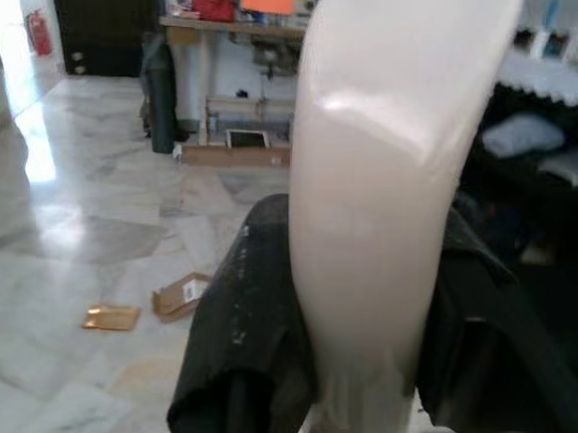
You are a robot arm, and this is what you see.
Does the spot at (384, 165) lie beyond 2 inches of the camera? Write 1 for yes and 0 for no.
1
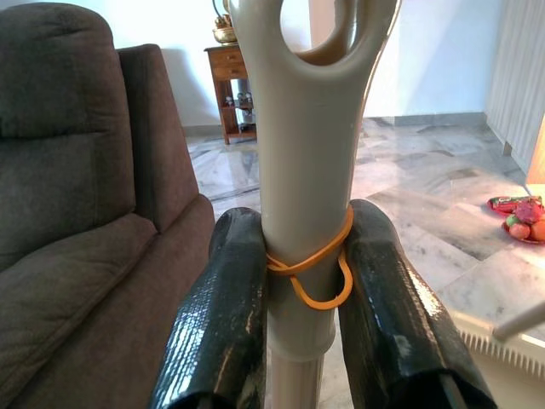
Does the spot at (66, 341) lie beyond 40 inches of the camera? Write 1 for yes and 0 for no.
0
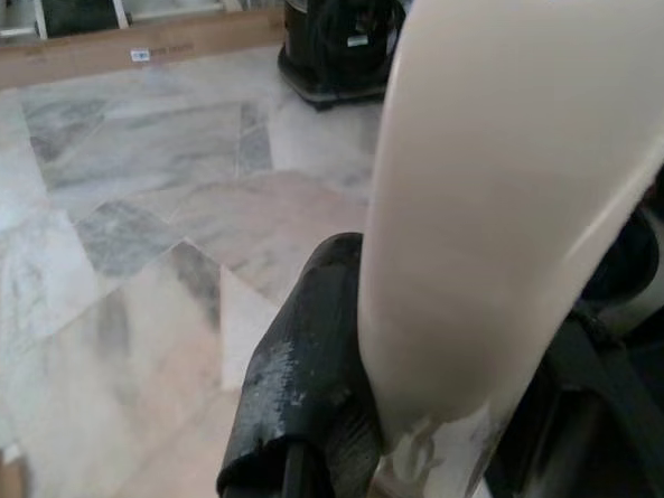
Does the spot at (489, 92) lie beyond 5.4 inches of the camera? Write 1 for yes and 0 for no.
0
